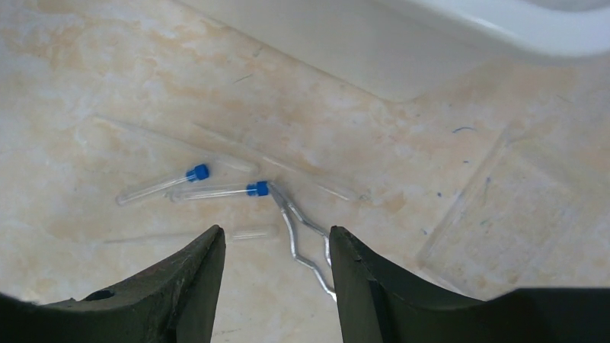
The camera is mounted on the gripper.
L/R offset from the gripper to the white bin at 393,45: 59 millimeters to the right
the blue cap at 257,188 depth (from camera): 276 millimeters
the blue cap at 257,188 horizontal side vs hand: Left
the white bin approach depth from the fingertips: 84 millimeters
